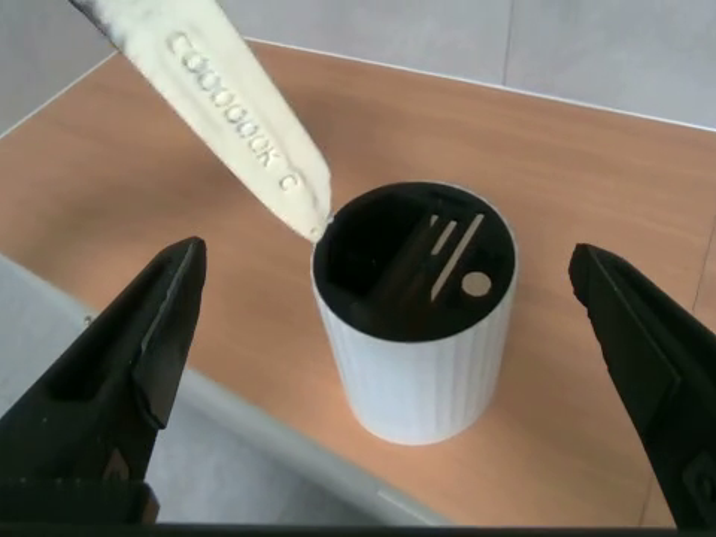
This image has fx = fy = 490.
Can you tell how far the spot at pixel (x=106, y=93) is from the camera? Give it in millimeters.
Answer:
893
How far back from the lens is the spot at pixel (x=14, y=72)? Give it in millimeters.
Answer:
825
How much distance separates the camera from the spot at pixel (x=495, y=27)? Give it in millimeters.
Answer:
667
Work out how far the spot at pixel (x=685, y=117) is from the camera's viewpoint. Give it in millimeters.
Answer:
617
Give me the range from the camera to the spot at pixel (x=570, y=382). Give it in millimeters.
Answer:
479
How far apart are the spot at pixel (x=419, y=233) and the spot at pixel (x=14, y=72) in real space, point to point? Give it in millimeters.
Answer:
850
